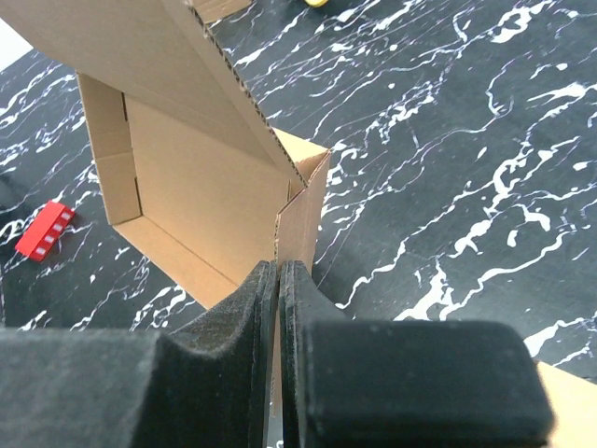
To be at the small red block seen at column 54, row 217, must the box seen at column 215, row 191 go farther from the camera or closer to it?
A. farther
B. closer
A. farther
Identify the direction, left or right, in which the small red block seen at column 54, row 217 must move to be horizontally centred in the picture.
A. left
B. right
B. right
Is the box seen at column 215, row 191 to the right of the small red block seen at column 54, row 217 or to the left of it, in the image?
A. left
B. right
B. right
